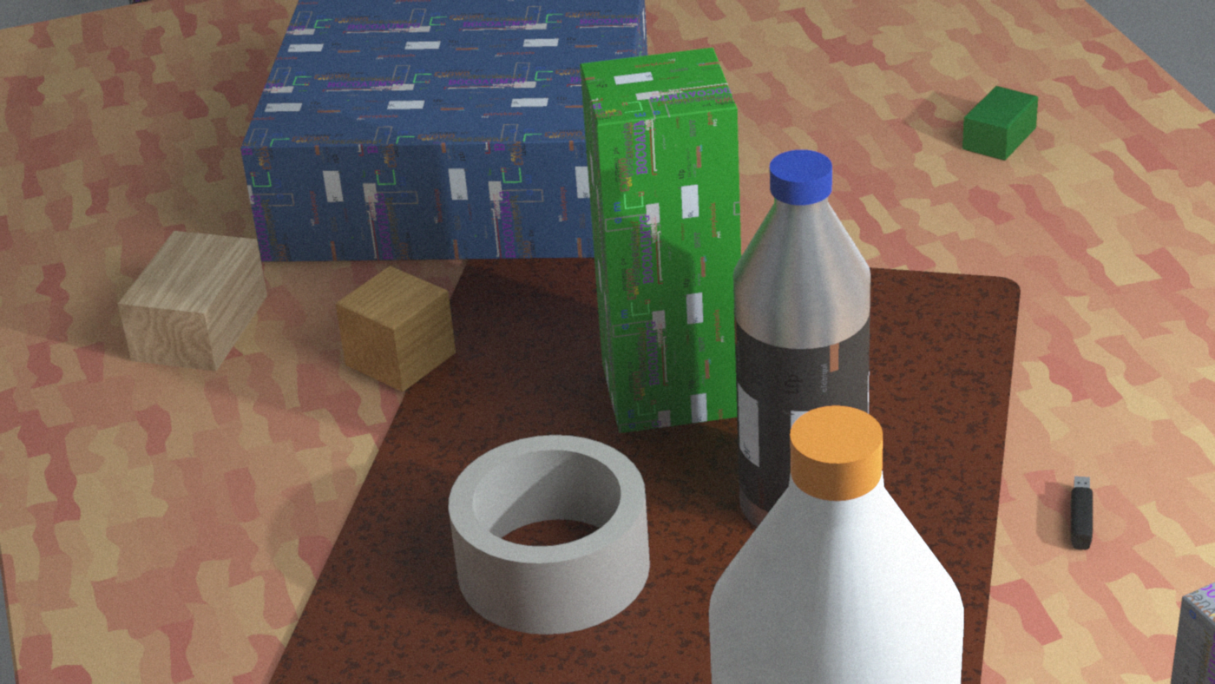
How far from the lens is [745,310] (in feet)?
3.448

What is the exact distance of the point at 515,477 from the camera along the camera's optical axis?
1.120 m

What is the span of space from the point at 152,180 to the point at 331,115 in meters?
0.187

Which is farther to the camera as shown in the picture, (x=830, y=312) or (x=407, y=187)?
(x=407, y=187)

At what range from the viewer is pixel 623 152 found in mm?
1093

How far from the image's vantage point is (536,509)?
44.79 inches

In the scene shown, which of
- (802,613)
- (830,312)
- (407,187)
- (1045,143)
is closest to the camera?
(802,613)

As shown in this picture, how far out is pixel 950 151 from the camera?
4.685ft

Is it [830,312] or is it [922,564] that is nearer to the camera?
[922,564]

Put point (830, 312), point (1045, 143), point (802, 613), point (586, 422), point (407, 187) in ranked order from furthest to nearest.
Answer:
point (1045, 143) → point (407, 187) → point (586, 422) → point (830, 312) → point (802, 613)

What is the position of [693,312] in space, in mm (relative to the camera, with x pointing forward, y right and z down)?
(1158, 47, -16)

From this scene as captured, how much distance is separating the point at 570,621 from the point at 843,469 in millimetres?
410

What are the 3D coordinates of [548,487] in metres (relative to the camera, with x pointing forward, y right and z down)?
(1.130, -0.032, 0.077)

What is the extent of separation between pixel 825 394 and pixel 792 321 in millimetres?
49

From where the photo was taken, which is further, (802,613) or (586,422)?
(586,422)

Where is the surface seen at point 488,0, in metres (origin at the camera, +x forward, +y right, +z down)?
(1.454, -0.082, -0.233)

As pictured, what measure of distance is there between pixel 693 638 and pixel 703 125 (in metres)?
0.261

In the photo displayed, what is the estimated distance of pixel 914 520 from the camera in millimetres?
1125

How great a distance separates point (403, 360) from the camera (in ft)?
4.043

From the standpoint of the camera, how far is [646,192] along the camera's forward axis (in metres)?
1.109

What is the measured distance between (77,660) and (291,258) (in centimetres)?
35.9

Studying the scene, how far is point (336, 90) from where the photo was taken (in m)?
1.364

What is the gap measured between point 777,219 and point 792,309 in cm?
4.4
